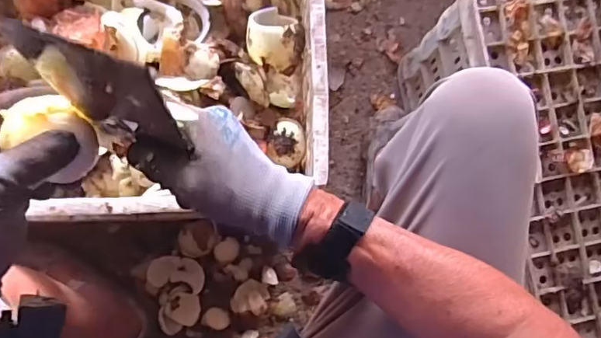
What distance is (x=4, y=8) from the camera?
27.86 inches

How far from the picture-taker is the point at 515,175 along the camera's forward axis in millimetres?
396

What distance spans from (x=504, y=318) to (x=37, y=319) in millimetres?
312

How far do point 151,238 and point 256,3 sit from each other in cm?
38.9

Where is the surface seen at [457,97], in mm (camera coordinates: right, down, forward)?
(125, -55, 400)

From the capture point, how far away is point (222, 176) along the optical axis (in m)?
0.343

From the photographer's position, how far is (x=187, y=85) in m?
0.609

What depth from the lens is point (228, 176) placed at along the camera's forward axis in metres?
0.345

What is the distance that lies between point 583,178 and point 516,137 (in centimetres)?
27.2

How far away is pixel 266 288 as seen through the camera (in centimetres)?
79.6

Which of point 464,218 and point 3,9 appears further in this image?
point 3,9

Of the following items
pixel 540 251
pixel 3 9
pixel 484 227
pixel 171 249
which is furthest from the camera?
pixel 171 249

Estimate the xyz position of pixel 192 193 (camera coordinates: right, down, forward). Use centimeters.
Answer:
(-7.0, 1.8, 34.3)

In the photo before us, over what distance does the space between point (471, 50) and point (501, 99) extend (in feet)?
0.766

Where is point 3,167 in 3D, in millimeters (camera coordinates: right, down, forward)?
(-171, 1, 308)

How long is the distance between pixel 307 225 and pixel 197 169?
0.082 m

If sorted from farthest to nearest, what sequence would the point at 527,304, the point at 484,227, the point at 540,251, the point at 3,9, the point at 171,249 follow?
1. the point at 171,249
2. the point at 3,9
3. the point at 540,251
4. the point at 484,227
5. the point at 527,304

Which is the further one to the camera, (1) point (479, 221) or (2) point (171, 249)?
(2) point (171, 249)

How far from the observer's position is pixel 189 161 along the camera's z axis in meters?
0.340

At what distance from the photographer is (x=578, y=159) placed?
594 millimetres

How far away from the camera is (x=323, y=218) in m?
0.353

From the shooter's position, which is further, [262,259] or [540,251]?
[262,259]

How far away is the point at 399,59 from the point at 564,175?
37.5cm
